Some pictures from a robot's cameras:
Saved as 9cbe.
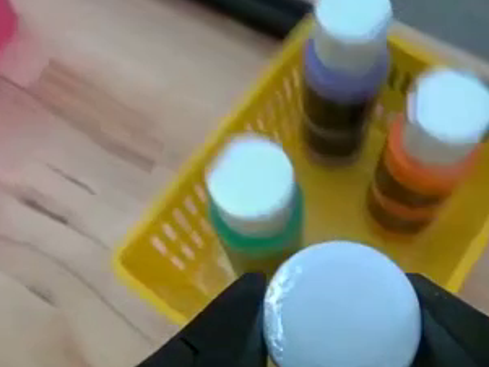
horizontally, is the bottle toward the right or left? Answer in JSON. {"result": "right"}
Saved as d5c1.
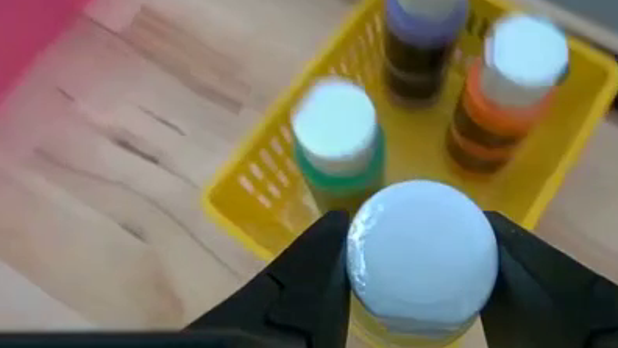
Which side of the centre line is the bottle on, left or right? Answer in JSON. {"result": "right"}
